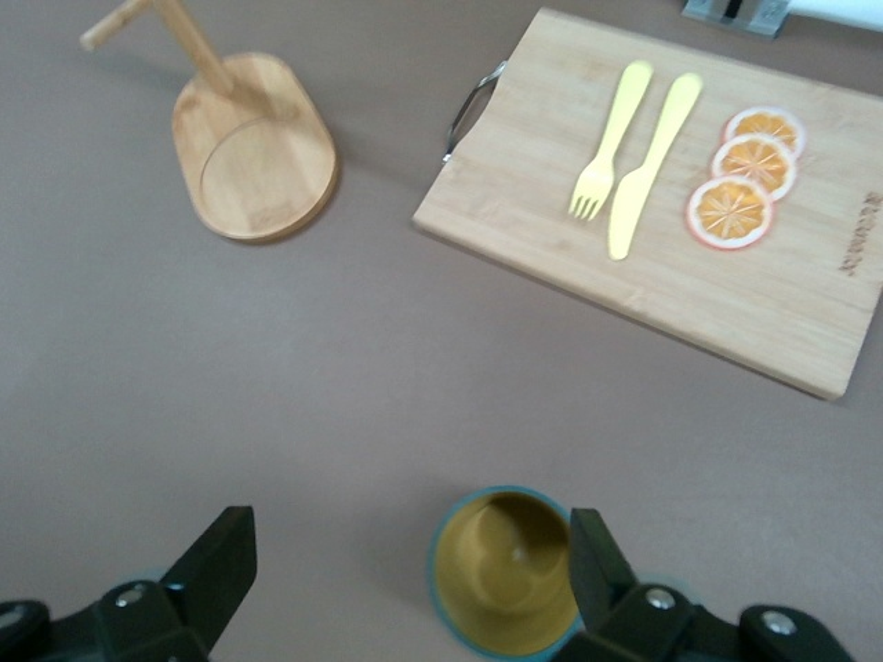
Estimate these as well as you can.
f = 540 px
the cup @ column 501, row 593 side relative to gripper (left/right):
Right
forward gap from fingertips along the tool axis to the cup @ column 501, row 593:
0.139 metres
